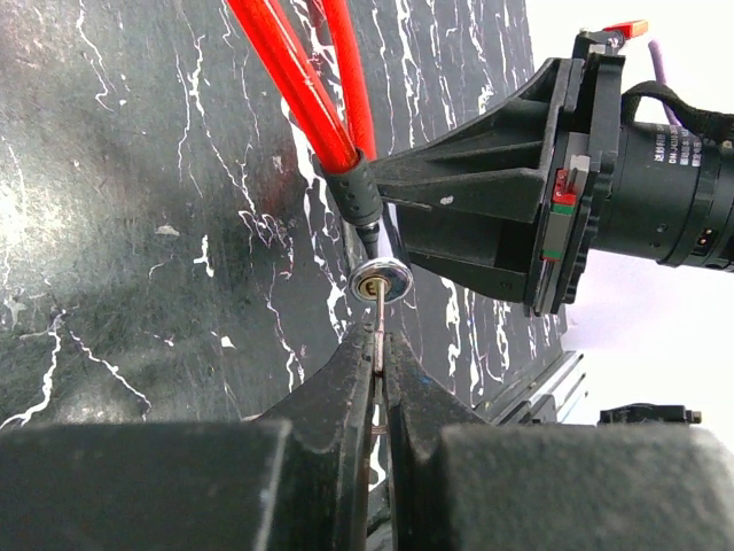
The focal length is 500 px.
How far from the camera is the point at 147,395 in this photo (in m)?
0.17

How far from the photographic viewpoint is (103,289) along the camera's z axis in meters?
0.16

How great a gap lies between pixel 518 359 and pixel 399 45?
319mm

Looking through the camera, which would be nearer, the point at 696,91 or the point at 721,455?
the point at 721,455

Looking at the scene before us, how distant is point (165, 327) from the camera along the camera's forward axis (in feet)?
0.58

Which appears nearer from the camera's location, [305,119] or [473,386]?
[305,119]

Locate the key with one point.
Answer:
(380, 308)

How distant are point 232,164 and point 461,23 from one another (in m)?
0.34

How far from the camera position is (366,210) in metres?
0.18

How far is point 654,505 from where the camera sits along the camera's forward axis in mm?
30

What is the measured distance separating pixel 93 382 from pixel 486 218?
0.15 meters

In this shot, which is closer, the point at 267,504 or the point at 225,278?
the point at 267,504

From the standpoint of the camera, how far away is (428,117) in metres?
0.38

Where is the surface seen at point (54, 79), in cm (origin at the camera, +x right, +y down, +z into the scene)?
(-9.6, -6.0, 15.5)

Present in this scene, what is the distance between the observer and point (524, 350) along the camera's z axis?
518 millimetres

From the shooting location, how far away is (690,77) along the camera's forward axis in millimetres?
616

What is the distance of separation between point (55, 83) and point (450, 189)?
134 mm

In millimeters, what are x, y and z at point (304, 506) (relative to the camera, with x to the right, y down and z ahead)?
(-5, 20, 43)
